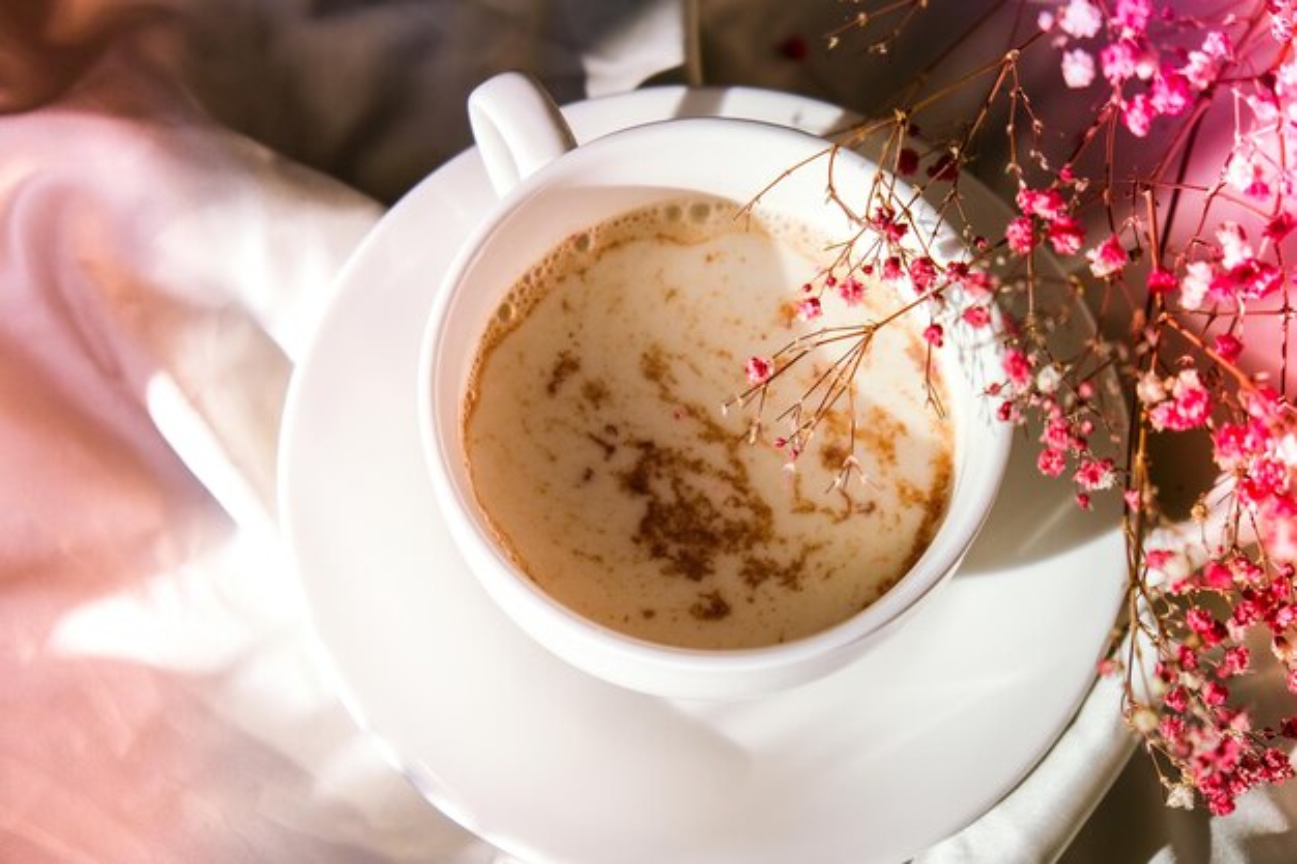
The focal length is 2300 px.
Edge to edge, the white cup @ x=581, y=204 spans 0.09 m.
